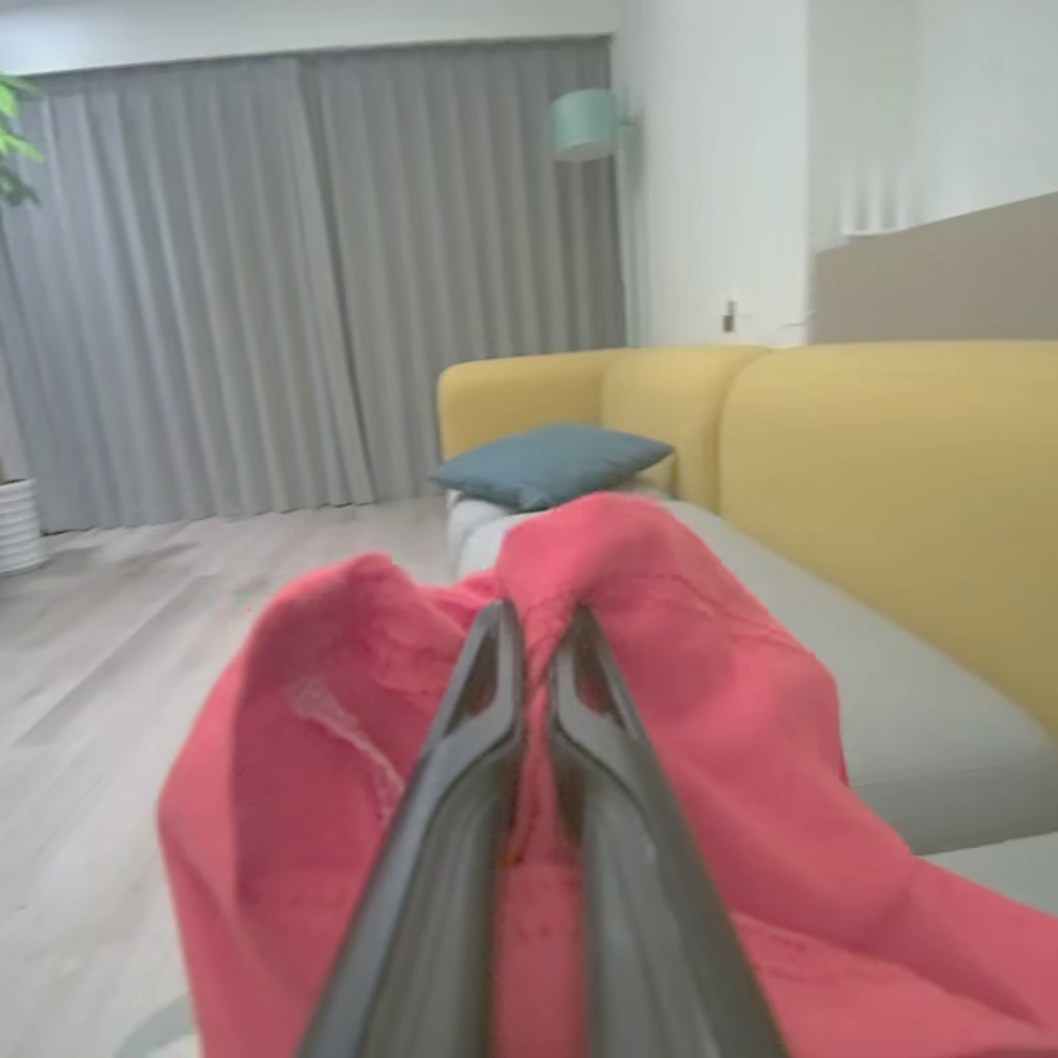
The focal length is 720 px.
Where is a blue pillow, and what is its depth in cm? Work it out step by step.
Pixel: (550, 465)
Opposite edges: (457, 491), (650, 439)
Size in pixels = √((650 - 457)² + (491 - 439)²) = 200 px
True size ≈ 50.8 cm
Depth = focal length · true size / size in pixels = 720 · 50.8 / 200 = 182.9 cm
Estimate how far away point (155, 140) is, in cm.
319.8
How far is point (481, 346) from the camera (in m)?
3.630
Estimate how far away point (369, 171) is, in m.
3.368
